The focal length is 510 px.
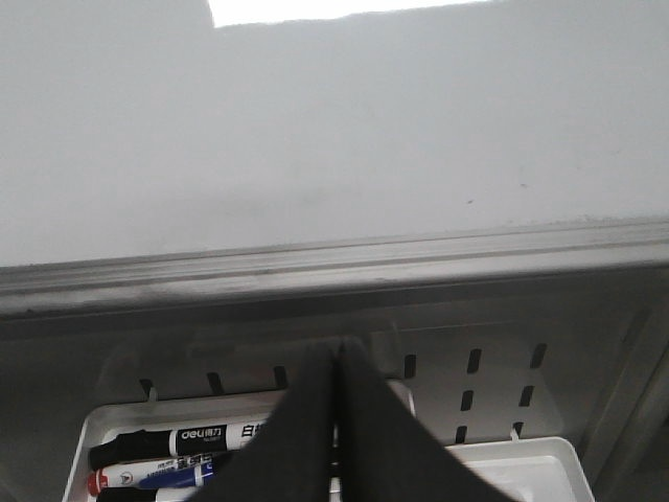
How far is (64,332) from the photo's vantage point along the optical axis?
0.698 ft

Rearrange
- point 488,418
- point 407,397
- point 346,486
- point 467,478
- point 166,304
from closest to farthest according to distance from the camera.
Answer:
1. point 467,478
2. point 346,486
3. point 166,304
4. point 407,397
5. point 488,418

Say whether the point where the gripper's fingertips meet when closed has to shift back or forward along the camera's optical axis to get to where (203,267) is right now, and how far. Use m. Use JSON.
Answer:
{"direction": "forward", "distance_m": 0.084}

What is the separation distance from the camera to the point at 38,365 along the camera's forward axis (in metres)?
0.292

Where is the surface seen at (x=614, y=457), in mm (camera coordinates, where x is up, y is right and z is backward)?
(-162, 205, -383)

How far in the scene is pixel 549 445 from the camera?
378mm

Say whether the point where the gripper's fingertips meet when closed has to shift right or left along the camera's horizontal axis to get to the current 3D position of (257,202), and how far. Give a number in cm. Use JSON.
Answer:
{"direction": "left", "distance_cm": 3.3}

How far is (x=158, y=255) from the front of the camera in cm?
20.3

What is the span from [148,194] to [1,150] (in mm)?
61

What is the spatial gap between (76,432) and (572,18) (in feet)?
1.217

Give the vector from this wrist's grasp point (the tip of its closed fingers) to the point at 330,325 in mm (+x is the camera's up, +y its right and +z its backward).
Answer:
(-15, -5, -164)

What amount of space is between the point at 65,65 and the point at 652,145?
23.8 centimetres

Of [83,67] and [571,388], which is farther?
[571,388]

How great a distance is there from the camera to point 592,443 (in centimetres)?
37.4

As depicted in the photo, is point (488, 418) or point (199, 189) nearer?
point (199, 189)

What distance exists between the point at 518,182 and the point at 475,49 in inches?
2.23

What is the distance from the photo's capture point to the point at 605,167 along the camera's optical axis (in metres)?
0.208

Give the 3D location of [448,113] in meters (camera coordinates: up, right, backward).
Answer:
(0.051, 0.045, -0.208)

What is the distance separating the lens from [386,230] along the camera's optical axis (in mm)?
205

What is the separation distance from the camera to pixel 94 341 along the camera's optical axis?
0.920ft

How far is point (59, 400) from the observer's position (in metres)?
0.318

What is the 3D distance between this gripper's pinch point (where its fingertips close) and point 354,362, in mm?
20

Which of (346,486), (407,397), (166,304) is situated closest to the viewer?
(346,486)

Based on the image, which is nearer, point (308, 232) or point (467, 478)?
point (467, 478)

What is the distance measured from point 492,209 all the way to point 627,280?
0.059 m

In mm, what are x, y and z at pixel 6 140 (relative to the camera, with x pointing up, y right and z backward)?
(39, -132, -205)

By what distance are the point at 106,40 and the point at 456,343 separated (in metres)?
0.235
